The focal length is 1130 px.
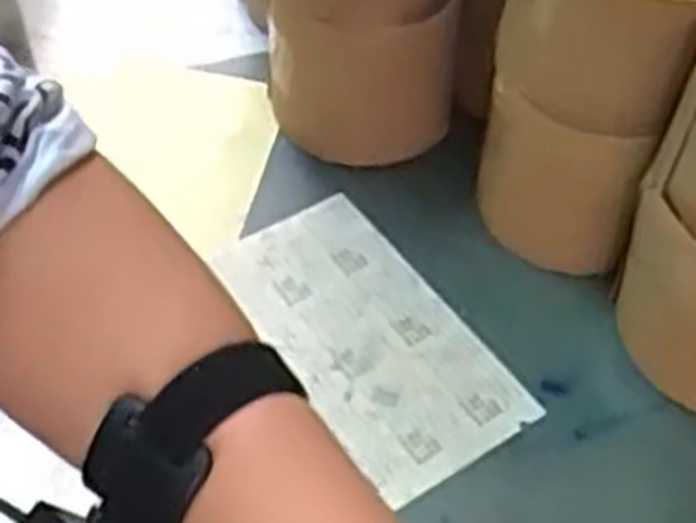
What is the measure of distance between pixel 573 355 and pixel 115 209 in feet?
1.09

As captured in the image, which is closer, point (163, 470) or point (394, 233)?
point (163, 470)

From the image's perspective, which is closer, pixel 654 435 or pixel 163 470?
pixel 163 470

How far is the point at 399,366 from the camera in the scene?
620mm

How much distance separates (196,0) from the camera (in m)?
0.83

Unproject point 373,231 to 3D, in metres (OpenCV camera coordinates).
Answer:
(0.015, -0.018, 0.676)

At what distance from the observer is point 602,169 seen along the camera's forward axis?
60.1 cm

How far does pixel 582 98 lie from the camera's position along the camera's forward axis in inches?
23.17

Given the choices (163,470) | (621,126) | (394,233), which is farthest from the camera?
(394,233)

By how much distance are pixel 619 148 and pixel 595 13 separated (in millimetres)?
77

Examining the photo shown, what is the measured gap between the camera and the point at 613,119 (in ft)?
1.89

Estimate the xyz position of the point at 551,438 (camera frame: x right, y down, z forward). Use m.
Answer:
(0.104, 0.090, 0.594)

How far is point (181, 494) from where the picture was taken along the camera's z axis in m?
0.33

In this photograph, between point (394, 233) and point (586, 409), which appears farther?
point (394, 233)

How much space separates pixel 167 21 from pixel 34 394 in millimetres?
507

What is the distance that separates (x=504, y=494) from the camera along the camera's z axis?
1.879 feet

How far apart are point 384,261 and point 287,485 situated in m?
0.35

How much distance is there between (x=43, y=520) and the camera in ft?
1.22

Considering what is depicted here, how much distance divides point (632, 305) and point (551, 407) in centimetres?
7.0

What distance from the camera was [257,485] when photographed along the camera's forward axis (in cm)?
31.9

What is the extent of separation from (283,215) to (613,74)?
0.23 metres

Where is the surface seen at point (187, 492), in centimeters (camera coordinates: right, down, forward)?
(-4.5, 6.5, 32.9)

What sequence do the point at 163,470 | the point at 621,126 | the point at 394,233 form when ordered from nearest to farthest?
the point at 163,470 < the point at 621,126 < the point at 394,233
